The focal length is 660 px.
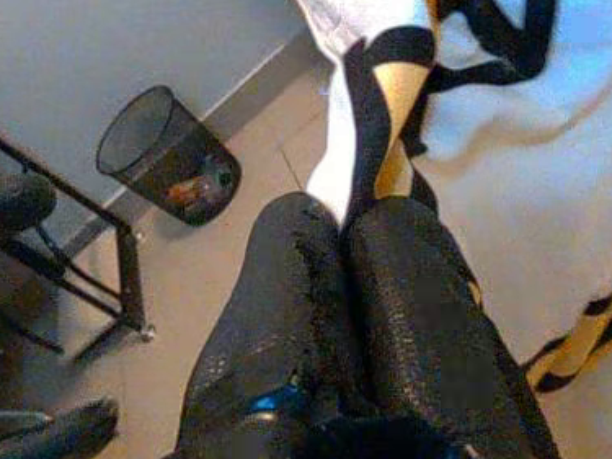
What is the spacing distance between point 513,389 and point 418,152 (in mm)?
62

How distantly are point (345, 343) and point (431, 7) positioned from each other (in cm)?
7.1

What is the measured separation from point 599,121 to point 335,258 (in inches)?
2.76

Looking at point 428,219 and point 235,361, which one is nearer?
point 235,361

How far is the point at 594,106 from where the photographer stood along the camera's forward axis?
12.1 centimetres

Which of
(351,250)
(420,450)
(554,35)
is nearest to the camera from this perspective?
(420,450)

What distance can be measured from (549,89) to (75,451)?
14.1cm

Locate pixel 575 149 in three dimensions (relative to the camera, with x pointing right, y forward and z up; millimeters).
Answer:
(51, 125, 15)

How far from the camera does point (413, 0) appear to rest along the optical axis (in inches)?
4.08

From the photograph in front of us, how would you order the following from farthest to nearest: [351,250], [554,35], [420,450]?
1. [554,35]
2. [351,250]
3. [420,450]

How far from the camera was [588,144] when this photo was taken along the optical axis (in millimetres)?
125

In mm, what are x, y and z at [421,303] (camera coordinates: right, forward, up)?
(12, 70, -7)

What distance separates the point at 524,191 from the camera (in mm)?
127

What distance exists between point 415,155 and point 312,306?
0.190ft

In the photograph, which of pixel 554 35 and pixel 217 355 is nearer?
pixel 217 355

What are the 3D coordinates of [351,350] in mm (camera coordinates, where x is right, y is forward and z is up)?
(5, 70, -12)

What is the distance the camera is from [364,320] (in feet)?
0.24

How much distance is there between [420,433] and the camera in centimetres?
6.0

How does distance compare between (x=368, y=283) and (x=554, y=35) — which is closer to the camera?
(x=368, y=283)

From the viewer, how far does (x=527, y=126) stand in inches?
4.80

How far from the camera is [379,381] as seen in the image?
6.6 cm

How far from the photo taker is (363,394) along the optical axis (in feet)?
0.21
